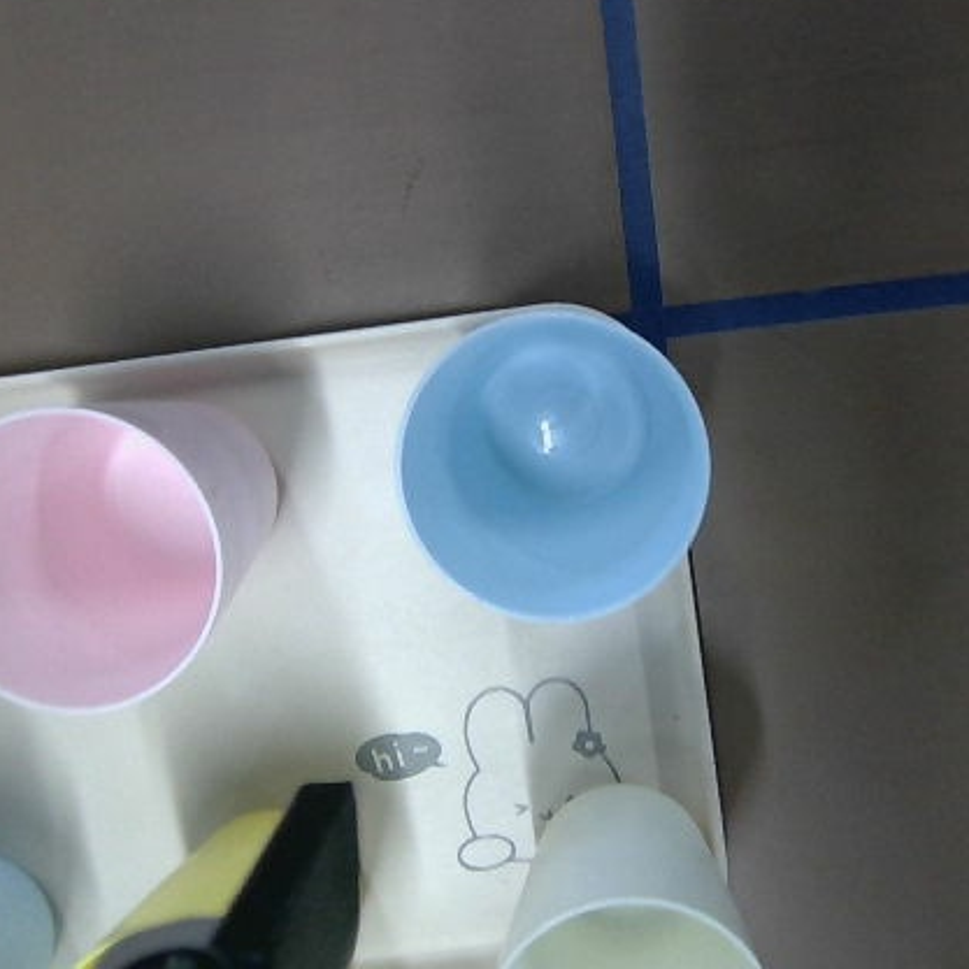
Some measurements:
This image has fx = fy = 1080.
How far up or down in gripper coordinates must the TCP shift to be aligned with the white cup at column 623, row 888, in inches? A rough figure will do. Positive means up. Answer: -3
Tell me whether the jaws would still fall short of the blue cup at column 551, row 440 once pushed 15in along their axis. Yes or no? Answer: no
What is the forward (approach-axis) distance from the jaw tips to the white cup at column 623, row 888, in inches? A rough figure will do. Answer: 5
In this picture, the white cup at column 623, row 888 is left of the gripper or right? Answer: left
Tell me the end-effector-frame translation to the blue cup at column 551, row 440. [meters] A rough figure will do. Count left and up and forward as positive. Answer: [0.03, 0.03, 0.19]
